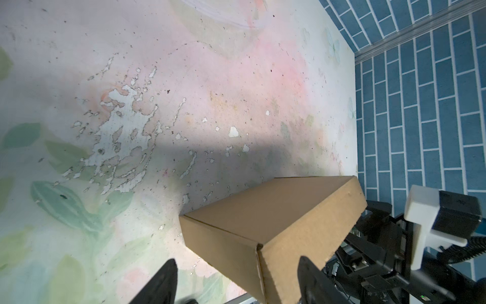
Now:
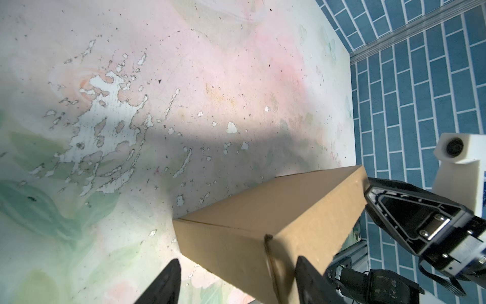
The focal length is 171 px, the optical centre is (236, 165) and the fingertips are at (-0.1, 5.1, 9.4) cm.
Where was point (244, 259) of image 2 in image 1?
[239, 260]
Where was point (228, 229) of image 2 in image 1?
[226, 232]
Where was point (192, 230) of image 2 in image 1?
[195, 228]
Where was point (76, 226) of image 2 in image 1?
[98, 220]
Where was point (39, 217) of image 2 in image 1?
[69, 212]
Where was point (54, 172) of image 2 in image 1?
[80, 174]
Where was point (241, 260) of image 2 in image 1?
[237, 261]
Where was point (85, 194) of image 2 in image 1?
[105, 193]
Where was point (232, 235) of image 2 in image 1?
[229, 239]
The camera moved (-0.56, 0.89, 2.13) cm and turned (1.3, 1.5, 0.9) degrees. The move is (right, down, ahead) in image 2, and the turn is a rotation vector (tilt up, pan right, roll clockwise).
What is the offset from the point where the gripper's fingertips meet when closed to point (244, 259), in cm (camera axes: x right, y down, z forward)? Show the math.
Match in image 1: (239, 260)
Lens distortion: small
Without the rotation = (239, 260) rotated by (-1.3, -1.5, -0.9) degrees = (236, 265)
Disparity in x = 236 - 244 = -8 px, too small to triangulate
Estimated depth ≈ 11.1 cm
Right of the camera ≈ 0.5 cm
Down from the camera ≈ 5.7 cm
Offset = (right, down, depth) - fingertips = (0.5, 5.7, 11.1) - (-0.1, 5.1, 9.4) = (0.6, 0.6, 1.7) cm
Between the fingers? maybe
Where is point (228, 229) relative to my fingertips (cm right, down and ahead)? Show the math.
Match in image 1: (226, 232)
Lens distortion: small
Without the rotation = (226, 232) rotated by (-1.3, -1.5, -0.9) degrees = (222, 237)
Disparity in y = 237 - 229 = 8 px, too small to triangulate
Estimated depth ≈ 12.3 cm
Right of the camera ≈ -0.6 cm
Down from the camera ≈ 4.2 cm
Offset = (right, down, depth) - fingertips = (-0.6, 4.2, 12.3) - (-0.1, 5.1, 9.4) = (-0.5, -0.9, 2.9) cm
Between the fingers? no
